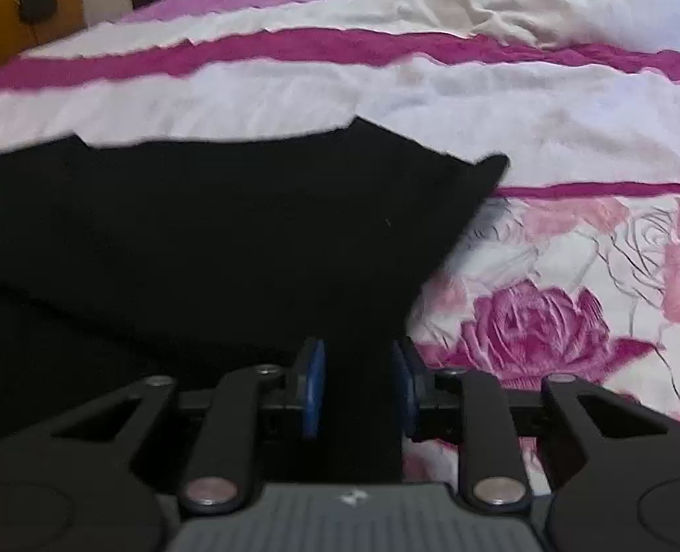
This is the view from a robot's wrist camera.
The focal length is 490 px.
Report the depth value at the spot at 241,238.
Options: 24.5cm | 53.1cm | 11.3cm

24.5cm

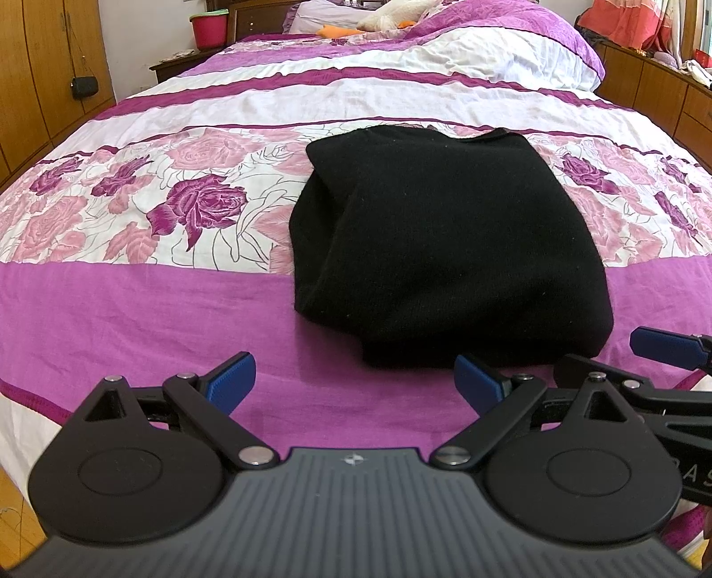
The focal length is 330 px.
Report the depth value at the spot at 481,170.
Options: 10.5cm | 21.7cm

21.7cm

